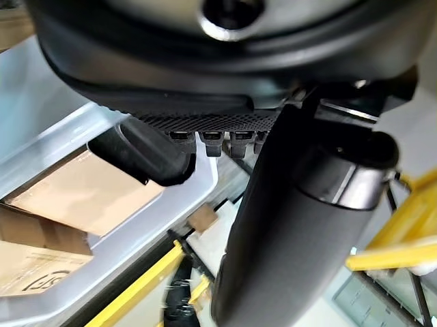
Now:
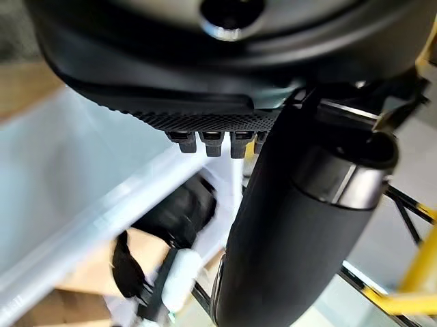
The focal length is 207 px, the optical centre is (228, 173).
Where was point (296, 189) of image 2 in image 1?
on the gripper
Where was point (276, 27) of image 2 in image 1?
on the gripper
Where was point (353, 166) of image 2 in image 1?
on the gripper
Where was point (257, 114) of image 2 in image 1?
on the gripper
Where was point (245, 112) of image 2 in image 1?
on the gripper
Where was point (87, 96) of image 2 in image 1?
on the gripper
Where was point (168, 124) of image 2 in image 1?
on the gripper
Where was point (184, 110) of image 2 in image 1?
on the gripper
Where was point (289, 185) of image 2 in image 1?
on the gripper
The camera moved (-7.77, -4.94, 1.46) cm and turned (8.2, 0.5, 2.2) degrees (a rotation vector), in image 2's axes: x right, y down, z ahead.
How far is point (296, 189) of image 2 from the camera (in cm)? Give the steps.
Match in image 1: it moves with the camera, so can't triangulate
Depth by eye ≈ 5.3 cm
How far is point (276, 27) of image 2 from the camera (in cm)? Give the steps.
Match in image 1: it moves with the camera, so can't triangulate
Depth by eye ≈ 4.2 cm
